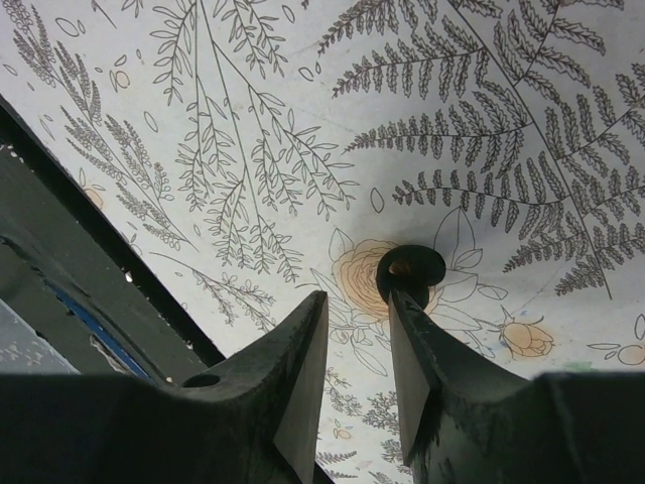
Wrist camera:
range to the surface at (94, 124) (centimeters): 18.0
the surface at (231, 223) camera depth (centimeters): 18.1
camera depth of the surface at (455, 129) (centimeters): 12.5
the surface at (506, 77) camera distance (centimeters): 11.2
